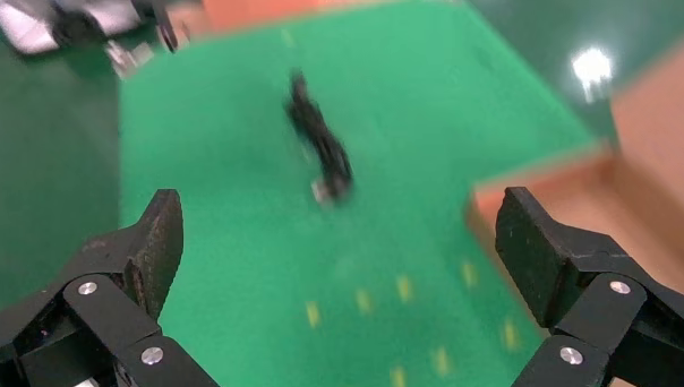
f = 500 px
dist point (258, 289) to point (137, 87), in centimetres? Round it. From point (258, 289) to point (137, 87) it is 39 cm.
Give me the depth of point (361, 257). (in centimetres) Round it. From the lens, point (361, 257) is about 54 cm away.
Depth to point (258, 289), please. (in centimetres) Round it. Measured from the camera, point (258, 289) is 51 cm away.
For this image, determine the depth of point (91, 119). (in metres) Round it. Point (91, 119) has a depth from the camera of 1.79 m.
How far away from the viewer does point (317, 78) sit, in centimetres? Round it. Looking through the camera, point (317, 78) is about 74 cm away.
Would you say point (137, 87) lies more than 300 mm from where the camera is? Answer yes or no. yes
